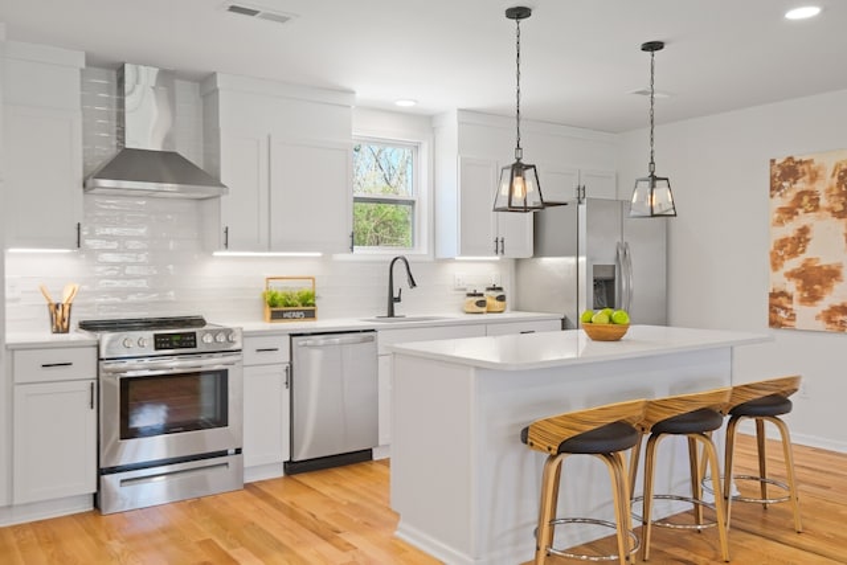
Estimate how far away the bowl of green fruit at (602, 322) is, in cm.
371.9
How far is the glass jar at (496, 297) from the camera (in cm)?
616.8
